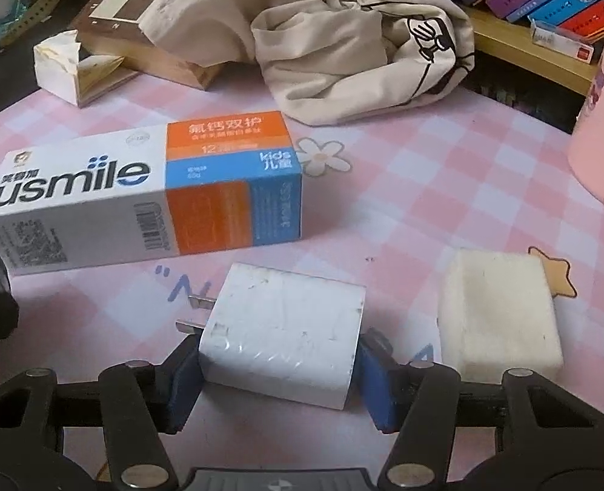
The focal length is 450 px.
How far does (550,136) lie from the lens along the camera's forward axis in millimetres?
289

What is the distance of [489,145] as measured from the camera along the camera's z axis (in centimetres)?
27.4

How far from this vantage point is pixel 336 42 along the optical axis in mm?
276

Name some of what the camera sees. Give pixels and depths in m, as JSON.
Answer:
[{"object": "charger", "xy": [286, 331], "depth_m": 0.133}]

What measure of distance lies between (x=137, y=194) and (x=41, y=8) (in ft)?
1.053

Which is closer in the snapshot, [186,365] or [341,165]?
[186,365]

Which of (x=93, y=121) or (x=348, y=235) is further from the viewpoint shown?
(x=93, y=121)

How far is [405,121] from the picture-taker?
28.8 cm

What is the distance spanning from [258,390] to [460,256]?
92 mm

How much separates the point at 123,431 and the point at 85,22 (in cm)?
35.9

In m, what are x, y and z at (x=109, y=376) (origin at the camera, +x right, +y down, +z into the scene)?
(-0.041, 0.028, 0.088)

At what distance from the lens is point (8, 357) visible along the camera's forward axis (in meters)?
0.161

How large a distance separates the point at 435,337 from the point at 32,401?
152 mm

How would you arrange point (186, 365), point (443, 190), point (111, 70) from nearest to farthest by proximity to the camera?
point (186, 365), point (443, 190), point (111, 70)

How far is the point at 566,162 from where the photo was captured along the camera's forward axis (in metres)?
0.269

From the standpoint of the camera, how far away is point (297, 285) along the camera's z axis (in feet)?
0.478

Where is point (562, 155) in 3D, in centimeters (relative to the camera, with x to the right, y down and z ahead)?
(18.2, -6.1, 27.4)

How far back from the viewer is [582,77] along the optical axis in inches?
11.10
